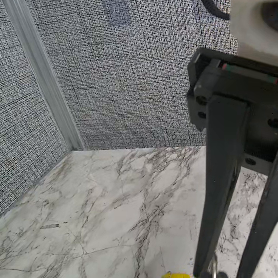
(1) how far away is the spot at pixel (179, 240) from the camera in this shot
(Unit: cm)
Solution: 45.9 cm
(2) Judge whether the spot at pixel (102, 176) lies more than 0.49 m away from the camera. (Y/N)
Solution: Y
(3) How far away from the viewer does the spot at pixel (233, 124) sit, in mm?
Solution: 115 mm
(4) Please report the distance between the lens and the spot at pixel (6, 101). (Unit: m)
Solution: 0.781 m
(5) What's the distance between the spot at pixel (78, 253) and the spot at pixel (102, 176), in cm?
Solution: 22.7 cm
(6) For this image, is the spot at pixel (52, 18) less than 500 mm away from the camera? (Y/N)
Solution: N
